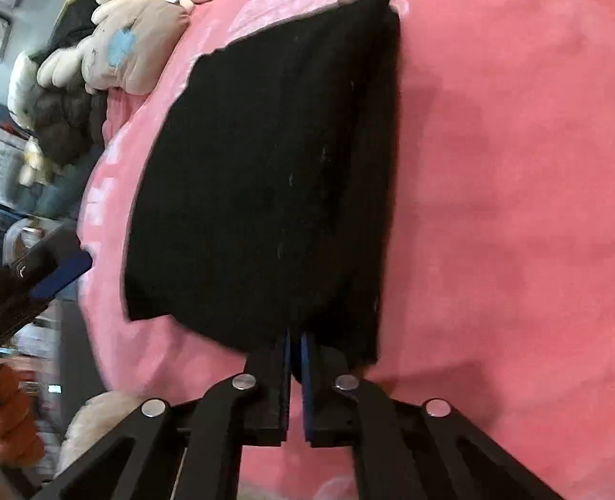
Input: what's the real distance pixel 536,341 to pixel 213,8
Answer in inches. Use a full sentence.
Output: In the real scene, pixel 536,341 and pixel 213,8 are separated by 30.8 inches, point to point.
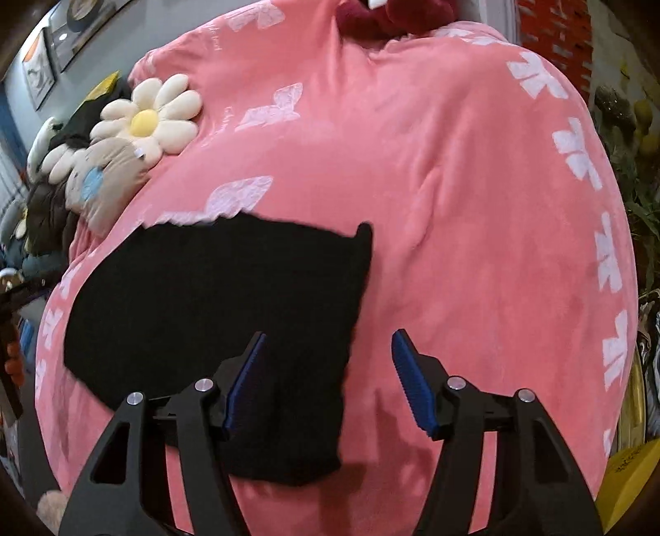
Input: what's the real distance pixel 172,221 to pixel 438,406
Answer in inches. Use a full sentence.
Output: In the real scene, pixel 172,221 and pixel 438,406 are separated by 16.4 inches, point to point.
